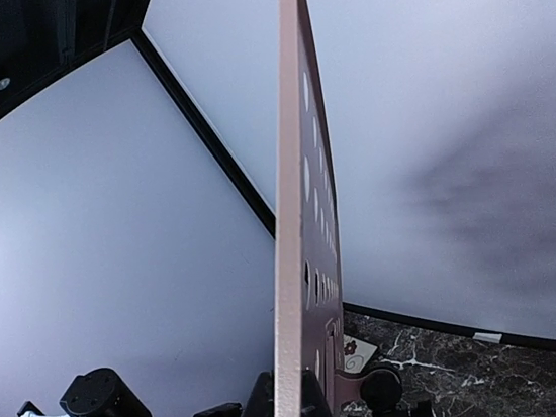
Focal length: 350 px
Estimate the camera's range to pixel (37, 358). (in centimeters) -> 61.2 cm
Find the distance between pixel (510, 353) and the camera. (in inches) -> 19.4 in
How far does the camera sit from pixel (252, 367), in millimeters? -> 885 mm
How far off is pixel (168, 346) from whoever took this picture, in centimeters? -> 78.0 cm
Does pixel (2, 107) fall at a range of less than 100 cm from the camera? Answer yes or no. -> No
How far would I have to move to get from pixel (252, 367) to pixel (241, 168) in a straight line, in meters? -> 0.542 m
